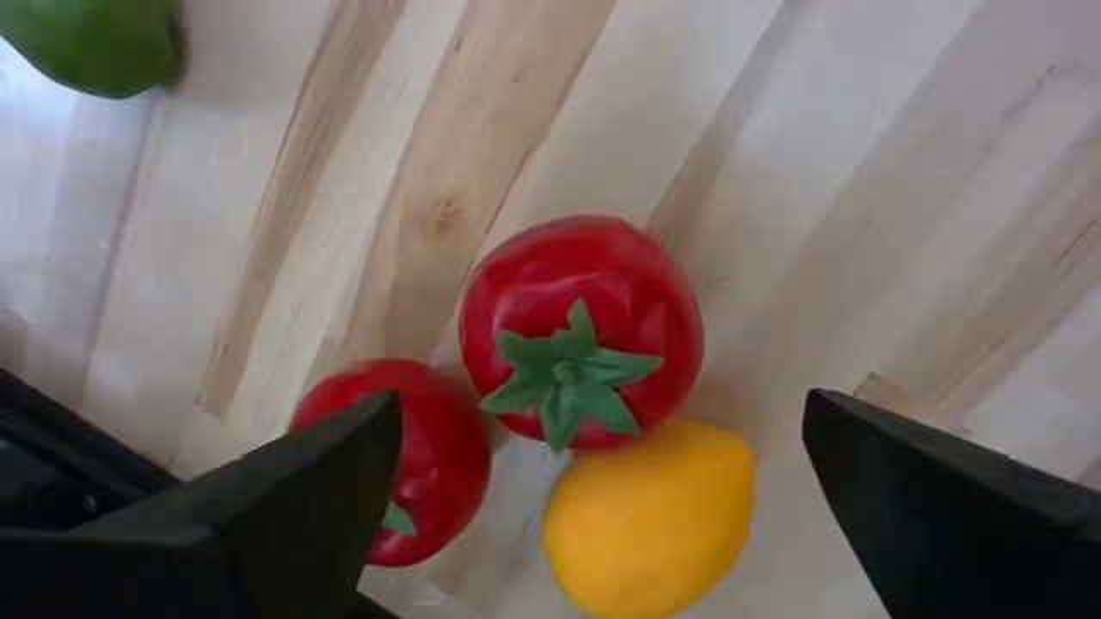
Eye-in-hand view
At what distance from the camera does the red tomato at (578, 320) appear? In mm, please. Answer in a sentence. The estimated depth of the red tomato at (578, 320) from the camera is 135 mm.
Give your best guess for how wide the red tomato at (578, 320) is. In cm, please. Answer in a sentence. For the red tomato at (578, 320), the width is 6.4 cm.
